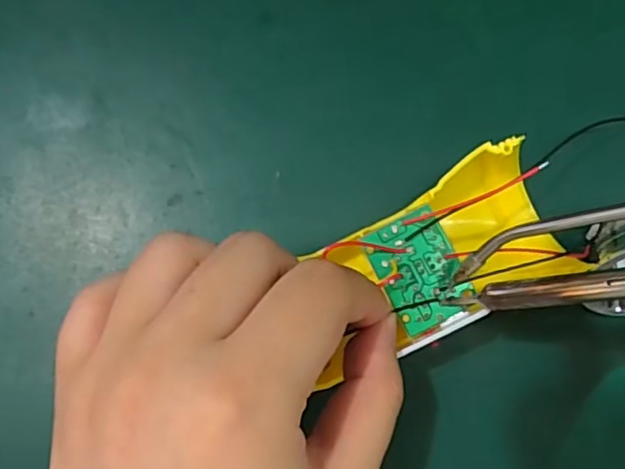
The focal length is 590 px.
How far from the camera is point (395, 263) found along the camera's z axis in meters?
0.188

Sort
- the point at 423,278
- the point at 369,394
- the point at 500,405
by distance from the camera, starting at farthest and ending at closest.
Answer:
1. the point at 500,405
2. the point at 423,278
3. the point at 369,394

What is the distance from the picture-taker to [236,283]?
0.142 metres

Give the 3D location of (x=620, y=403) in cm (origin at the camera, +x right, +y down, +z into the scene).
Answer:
(10.8, 5.9, 20.9)

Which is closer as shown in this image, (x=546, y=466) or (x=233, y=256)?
(x=233, y=256)

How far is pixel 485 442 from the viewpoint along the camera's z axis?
0.681 feet

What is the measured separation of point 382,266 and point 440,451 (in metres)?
0.071

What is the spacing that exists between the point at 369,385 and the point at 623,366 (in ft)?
0.353

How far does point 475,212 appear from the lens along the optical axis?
21.6 centimetres

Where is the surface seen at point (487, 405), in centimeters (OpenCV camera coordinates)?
(6.2, 6.0, 21.0)

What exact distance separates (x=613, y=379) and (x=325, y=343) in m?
0.129

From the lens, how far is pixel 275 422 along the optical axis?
0.402ft

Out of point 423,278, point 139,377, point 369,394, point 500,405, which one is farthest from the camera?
point 500,405

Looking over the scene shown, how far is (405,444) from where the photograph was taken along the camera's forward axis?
0.206 m

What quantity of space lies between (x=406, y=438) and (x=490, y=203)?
3.49 inches

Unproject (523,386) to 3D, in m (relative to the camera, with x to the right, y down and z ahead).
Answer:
(0.075, 0.054, 0.211)

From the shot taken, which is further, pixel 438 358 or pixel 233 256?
pixel 438 358

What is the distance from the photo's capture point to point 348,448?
147 millimetres

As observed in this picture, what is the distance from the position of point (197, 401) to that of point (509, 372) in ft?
0.428

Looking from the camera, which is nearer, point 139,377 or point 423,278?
point 139,377

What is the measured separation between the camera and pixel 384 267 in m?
0.188

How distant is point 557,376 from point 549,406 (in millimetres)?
11

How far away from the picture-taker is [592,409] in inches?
8.23
